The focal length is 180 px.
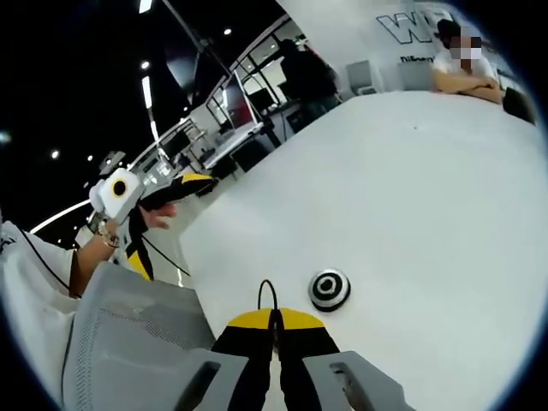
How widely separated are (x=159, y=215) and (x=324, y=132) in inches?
21.72

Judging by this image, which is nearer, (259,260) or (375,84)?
(259,260)

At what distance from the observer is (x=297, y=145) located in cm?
57.3

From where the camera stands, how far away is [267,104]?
2.413 metres

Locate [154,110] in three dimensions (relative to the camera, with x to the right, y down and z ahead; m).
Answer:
(-2.769, -2.447, 2.897)

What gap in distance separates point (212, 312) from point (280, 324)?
7.95 inches

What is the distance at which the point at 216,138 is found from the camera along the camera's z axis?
176.20 inches

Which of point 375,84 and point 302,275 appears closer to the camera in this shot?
point 302,275

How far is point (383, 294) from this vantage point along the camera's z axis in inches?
5.69

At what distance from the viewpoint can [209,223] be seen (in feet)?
1.533

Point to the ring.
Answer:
[263,295]

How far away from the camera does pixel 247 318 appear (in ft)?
0.273

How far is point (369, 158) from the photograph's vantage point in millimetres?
318

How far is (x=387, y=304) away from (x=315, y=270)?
0.317 ft

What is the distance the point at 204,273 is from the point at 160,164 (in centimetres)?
509.2

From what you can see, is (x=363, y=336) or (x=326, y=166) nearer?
(x=363, y=336)

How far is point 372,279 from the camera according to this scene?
0.162 metres

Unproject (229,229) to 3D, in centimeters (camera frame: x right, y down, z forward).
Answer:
(-10.3, 2.4, 38.9)
